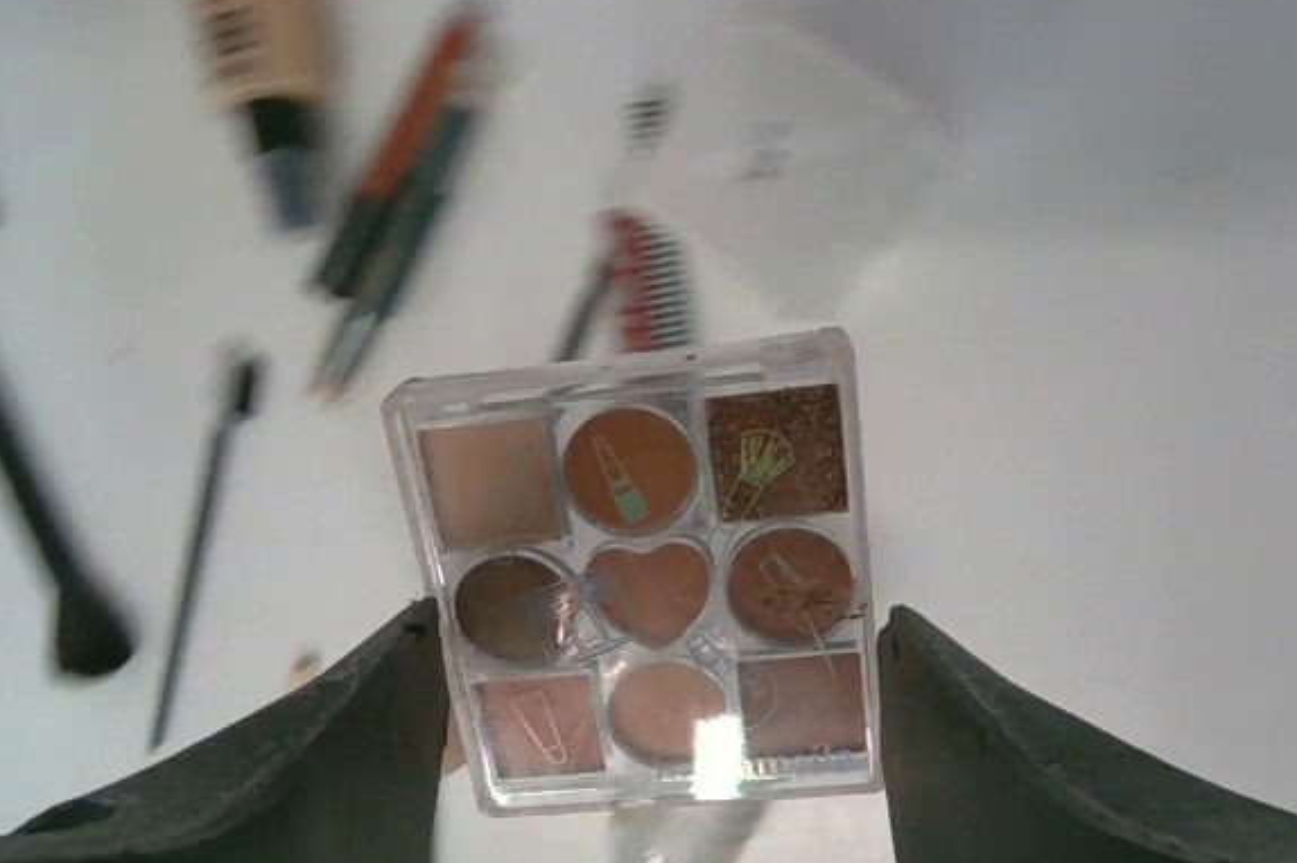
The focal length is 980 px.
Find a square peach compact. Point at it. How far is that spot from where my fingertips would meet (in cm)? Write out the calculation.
Where the fingertips would meet: pixel (666, 621), depth ≈ 14.9 cm
Square peach compact: pixel (631, 489), depth ≈ 13.1 cm
Ahead = object depth - fingertip depth = 13.1 - 14.9 = -1.8 cm
Right of the fingertips ≈ -0.4 cm
Down from the fingertips ≈ -2.0 cm
Distance = √(ahead² + right² + down²) = √((-1.8)² + (-0.4)² + (-2.0)²) = 2.7 cm
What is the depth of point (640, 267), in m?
0.287
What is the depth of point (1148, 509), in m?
0.255
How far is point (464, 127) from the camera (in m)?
0.301
